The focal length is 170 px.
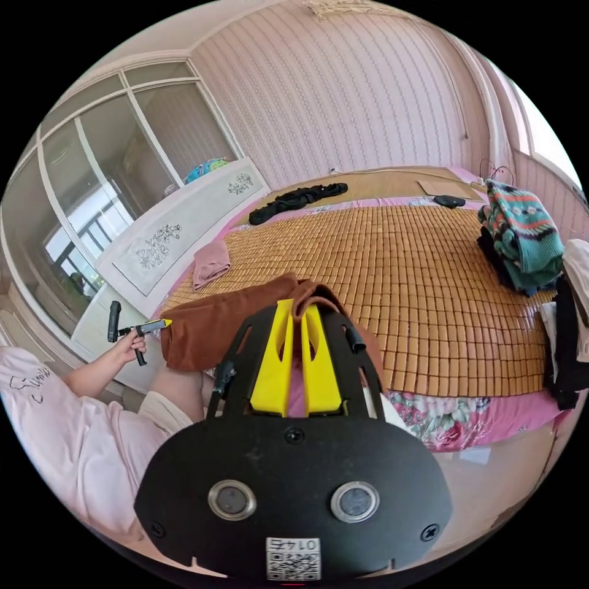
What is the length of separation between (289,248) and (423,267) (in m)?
0.517

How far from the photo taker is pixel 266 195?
1.643m

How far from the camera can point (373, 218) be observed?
646 mm

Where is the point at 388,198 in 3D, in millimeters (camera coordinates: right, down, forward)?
(484, -532, 732)

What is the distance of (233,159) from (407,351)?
2.245 metres

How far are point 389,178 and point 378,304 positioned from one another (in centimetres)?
113.5

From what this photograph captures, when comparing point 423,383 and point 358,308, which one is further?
point 358,308

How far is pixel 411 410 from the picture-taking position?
0.228 meters

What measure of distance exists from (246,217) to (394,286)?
132.7 centimetres

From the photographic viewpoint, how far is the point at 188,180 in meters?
1.264

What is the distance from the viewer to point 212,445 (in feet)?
0.128

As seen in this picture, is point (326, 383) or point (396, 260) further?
point (396, 260)

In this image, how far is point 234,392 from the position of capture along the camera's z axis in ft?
0.202

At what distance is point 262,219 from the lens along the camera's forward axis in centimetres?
108.6

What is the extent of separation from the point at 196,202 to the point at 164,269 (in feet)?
1.953

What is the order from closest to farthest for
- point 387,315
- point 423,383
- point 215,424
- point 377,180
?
point 215,424 < point 423,383 < point 387,315 < point 377,180

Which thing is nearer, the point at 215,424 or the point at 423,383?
the point at 215,424

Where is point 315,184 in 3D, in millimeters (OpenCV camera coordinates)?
(173, -1034, 1329)

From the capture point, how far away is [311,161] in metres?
1.386

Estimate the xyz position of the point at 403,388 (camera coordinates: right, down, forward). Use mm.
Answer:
(198, 163, 257)

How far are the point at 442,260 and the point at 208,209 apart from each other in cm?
153.7

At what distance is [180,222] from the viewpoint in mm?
1014

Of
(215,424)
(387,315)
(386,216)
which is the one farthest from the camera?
(386,216)
